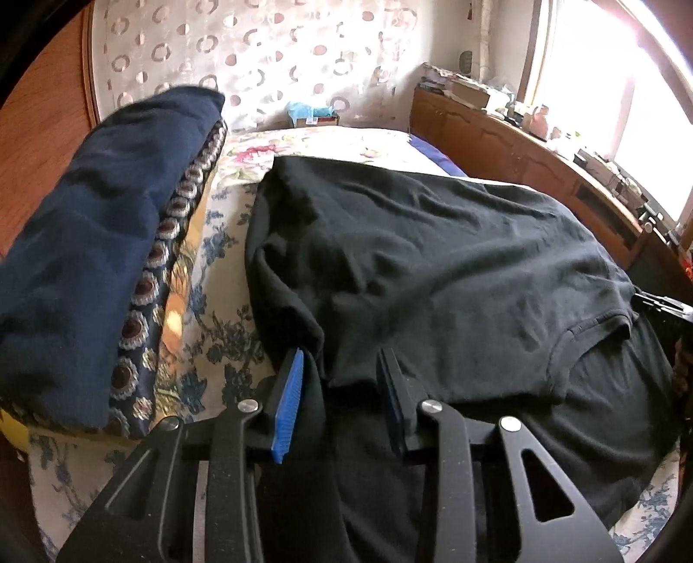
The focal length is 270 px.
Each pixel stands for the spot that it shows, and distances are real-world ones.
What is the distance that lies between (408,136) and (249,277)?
4.598 ft

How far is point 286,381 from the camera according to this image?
0.09 m

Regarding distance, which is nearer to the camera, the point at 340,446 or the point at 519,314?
the point at 340,446

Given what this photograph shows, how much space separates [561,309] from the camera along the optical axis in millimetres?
163

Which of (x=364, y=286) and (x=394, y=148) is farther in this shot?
(x=394, y=148)

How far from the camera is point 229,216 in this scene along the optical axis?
20.8 centimetres

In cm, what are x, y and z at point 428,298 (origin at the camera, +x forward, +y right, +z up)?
(16.0, 5.4, -0.4)

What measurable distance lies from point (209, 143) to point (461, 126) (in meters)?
1.77

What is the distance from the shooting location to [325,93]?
150.1 centimetres

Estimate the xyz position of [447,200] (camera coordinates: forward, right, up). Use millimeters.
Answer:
(247, 110, 94)

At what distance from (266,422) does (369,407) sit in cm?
5.9

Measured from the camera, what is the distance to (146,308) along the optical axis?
8.3 cm

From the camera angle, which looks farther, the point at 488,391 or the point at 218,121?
the point at 218,121

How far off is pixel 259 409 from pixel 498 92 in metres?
1.98

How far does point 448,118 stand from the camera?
144.7 centimetres

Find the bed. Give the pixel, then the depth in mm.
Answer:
(225, 269), 168 mm

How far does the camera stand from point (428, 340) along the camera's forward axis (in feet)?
0.47

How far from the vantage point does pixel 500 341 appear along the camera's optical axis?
0.472ft
